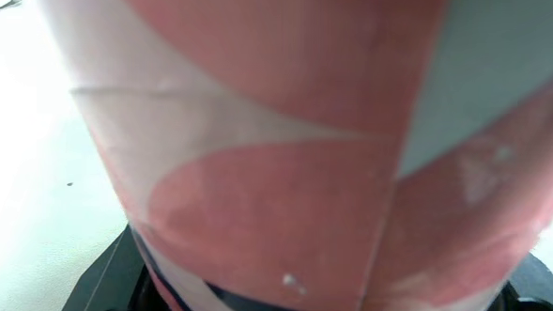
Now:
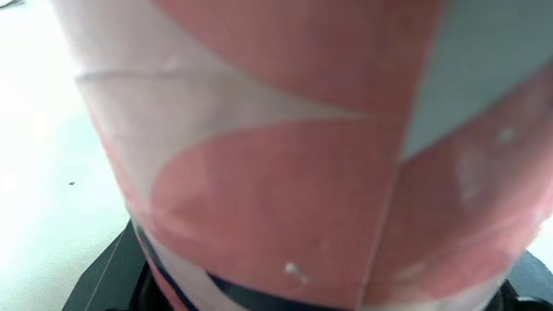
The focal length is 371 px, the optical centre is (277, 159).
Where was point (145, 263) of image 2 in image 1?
[144, 266]
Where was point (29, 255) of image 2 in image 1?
[28, 256]
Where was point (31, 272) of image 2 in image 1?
[30, 273]
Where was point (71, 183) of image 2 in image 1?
[69, 184]
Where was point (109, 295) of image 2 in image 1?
on the gripper
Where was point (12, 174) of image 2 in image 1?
[11, 175]
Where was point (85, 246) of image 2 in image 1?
[84, 247]
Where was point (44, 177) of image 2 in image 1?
[42, 178]
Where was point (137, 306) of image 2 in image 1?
on the gripper
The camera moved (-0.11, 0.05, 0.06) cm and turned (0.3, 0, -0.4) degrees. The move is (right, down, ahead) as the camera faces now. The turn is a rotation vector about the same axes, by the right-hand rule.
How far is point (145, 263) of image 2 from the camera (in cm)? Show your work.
In image 1: (144, 266)
Lens distortion: small
Corrected for the turn = (144, 266) rotated by (-0.3, 0, 0.4) degrees = (143, 267)
Parallax in y = 267 - 263 = 4 px, too small to triangulate
Depth ≈ 6.6 cm
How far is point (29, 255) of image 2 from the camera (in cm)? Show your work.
In image 1: (28, 256)
Lens distortion: small
Corrected for the turn = (28, 256) rotated by (-0.3, 0, 0.4) degrees = (27, 256)
Parallax in x = 27 - 29 = -2 px, too small to triangulate
Depth ≈ 9.7 cm
